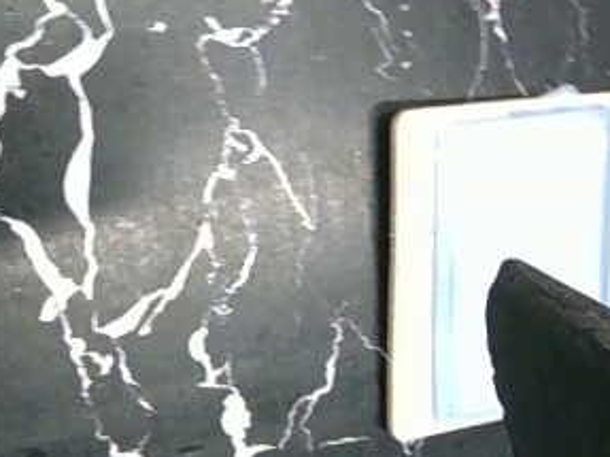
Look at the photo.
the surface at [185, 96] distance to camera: 0.25 m
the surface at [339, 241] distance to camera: 0.28 m
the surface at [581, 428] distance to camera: 0.11 m
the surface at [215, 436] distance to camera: 0.28 m
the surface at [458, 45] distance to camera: 0.28 m
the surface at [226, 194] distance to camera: 0.26 m
